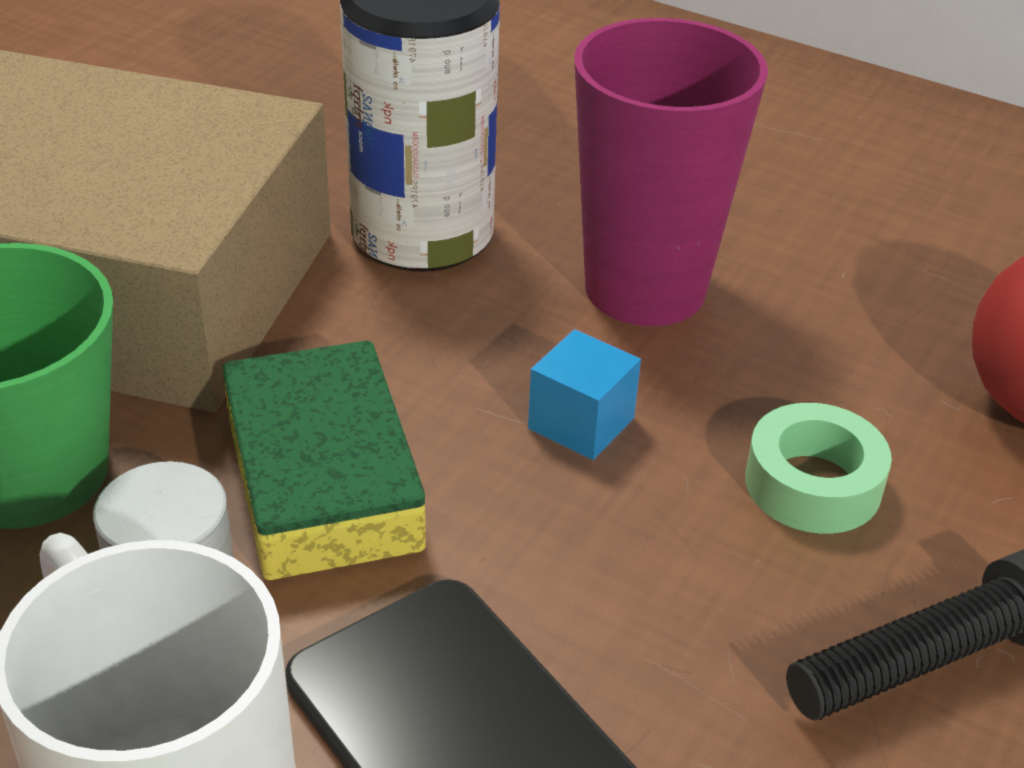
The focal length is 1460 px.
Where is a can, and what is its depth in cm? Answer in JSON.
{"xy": [421, 128], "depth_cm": 60.4}
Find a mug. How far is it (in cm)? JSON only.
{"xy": [145, 662], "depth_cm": 44.4}
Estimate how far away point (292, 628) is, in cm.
49.8
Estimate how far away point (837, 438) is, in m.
0.562
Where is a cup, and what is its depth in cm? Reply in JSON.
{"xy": [660, 159], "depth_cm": 56.7}
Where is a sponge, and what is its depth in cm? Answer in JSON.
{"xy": [323, 460], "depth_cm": 51.9}
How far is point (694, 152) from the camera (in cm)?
56.5
